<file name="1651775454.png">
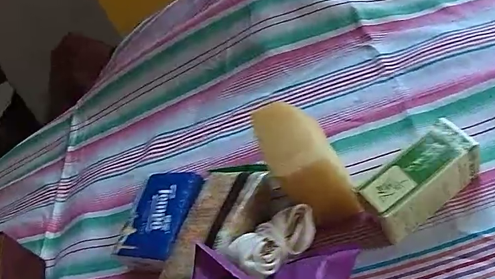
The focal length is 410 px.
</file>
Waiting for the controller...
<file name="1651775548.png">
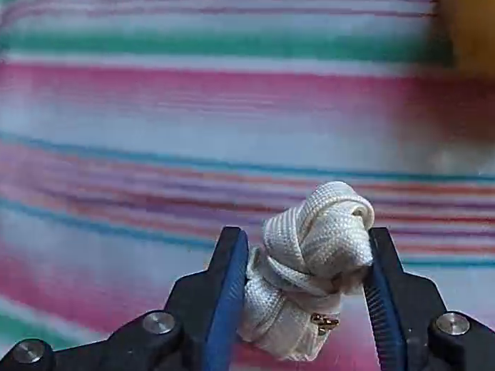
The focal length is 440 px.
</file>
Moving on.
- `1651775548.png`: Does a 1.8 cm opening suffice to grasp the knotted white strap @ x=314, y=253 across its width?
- no
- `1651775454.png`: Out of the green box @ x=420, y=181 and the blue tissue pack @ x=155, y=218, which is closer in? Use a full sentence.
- The green box @ x=420, y=181 and the blue tissue pack @ x=155, y=218 differ in depth, and the closer of them is the green box.
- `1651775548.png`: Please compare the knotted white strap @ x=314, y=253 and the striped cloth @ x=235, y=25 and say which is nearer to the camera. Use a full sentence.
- Of the two, the knotted white strap @ x=314, y=253 and the striped cloth @ x=235, y=25, the one nearest the camera is the knotted white strap.
